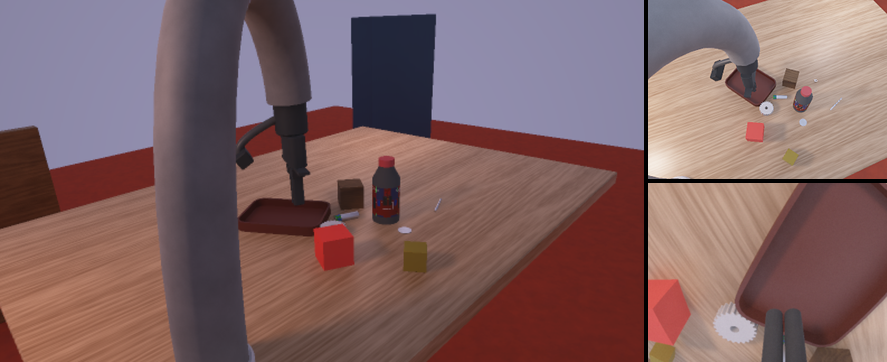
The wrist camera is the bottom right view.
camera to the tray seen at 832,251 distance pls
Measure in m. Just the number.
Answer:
0.140
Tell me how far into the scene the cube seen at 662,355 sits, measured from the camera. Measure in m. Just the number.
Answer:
0.221
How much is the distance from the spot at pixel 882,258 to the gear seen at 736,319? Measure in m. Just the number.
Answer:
0.155
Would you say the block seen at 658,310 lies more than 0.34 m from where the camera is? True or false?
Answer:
false
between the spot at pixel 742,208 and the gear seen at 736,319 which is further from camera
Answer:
gear seen at 736,319
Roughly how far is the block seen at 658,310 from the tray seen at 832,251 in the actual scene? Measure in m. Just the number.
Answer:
0.167
